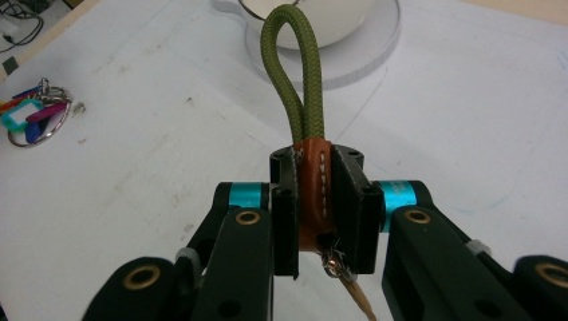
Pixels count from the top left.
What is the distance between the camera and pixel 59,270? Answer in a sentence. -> From where the picture was taken, pixel 59,270 is about 266 millimetres away.
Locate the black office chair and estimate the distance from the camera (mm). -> I can't find the black office chair in this picture.
